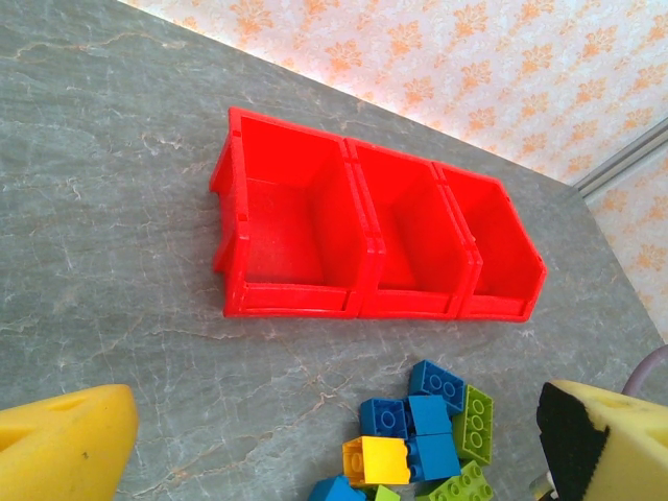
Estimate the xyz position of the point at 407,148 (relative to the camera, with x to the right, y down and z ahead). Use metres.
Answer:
(0.121, -0.158, 0.628)

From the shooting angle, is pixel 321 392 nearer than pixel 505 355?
Yes

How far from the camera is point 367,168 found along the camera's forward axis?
0.45m

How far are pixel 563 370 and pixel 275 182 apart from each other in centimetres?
42.7

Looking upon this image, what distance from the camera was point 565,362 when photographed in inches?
20.73

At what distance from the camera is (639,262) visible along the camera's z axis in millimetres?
792

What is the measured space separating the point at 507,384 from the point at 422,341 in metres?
0.12

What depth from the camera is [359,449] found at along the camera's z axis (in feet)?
1.04

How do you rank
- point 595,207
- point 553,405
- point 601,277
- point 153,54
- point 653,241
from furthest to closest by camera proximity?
point 595,207 → point 653,241 → point 601,277 → point 153,54 → point 553,405

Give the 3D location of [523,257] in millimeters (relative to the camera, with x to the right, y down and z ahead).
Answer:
(233, 7, 489)

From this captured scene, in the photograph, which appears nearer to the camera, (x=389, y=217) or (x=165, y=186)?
(x=165, y=186)

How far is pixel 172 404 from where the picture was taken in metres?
0.29

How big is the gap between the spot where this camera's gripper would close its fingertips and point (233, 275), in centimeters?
22.4

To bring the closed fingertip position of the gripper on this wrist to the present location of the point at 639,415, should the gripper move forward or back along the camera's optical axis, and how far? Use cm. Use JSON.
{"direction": "back", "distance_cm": 2.2}

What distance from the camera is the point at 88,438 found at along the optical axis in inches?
3.14

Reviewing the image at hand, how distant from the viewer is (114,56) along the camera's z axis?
44.1cm

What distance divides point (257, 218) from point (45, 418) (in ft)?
1.12

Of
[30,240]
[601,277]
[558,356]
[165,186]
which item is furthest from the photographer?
[601,277]

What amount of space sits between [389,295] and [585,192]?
74.5 cm

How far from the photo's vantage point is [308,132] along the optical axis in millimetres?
398

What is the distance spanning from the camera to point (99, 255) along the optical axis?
0.32 meters

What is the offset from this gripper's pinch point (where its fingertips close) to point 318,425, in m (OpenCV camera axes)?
(-0.009, 0.105, 0.236)

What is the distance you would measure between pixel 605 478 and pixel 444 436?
29.7 cm

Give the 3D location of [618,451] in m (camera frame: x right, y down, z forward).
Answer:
(0.048, 0.033, 0.067)

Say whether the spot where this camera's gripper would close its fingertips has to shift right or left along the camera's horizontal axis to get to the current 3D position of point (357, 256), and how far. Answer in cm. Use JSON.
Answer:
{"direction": "right", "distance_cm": 2.4}

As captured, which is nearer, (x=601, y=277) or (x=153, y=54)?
(x=153, y=54)

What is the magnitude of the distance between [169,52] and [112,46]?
6.4cm
